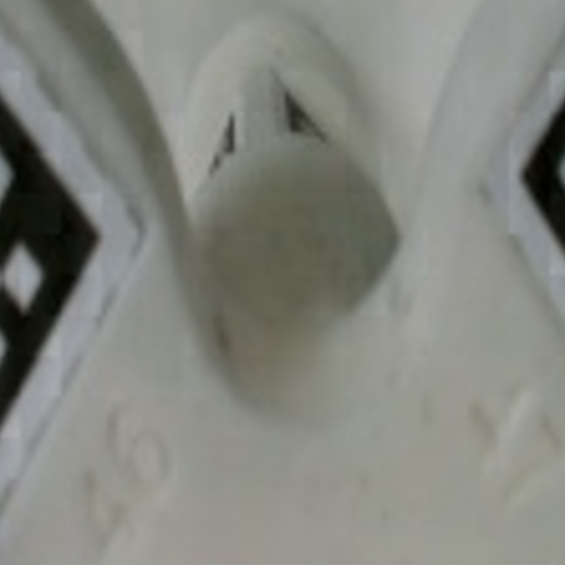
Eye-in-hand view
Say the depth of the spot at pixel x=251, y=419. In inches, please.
2.8 in.
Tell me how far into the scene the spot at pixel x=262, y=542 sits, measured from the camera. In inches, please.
2.9 in.
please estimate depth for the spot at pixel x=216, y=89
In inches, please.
6.5 in.
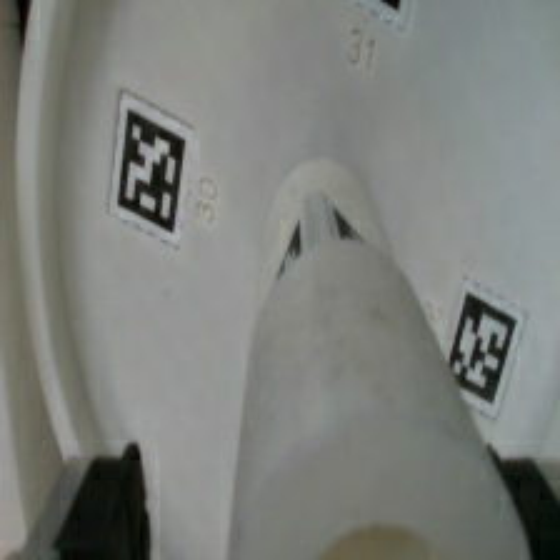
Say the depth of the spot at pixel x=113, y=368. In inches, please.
6.0 in.
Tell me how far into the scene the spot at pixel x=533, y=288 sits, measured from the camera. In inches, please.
5.7 in.
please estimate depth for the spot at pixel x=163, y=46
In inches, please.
5.2 in.
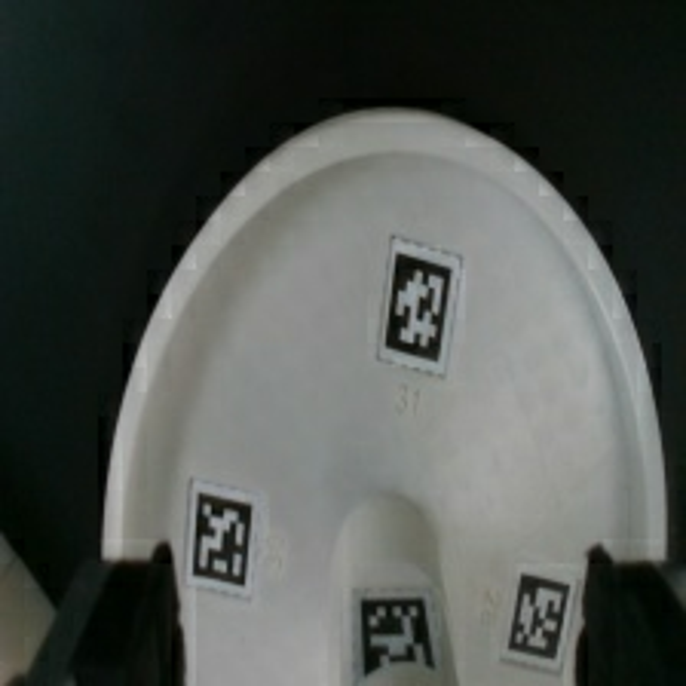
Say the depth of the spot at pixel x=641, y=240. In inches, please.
6.8 in.
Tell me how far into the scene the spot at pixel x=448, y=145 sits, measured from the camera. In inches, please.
6.1 in.
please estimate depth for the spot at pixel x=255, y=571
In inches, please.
7.4 in.
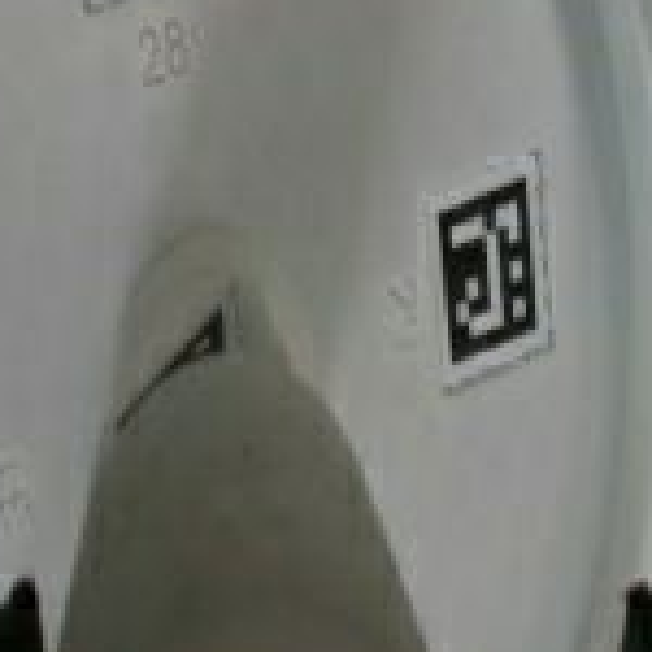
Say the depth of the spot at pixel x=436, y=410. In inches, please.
6.2 in.
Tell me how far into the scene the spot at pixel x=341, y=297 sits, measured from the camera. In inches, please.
5.9 in.
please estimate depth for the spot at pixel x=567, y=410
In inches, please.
6.5 in.
